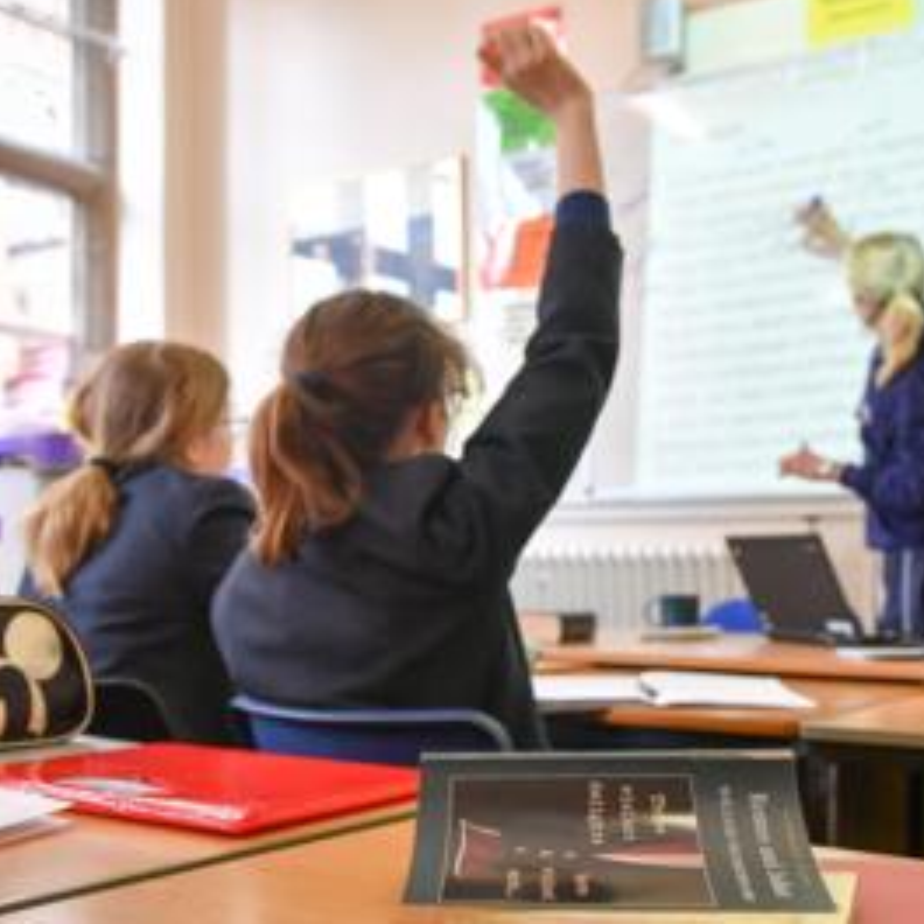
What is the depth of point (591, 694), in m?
1.881
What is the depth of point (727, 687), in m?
1.835
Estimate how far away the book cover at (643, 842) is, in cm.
76.0
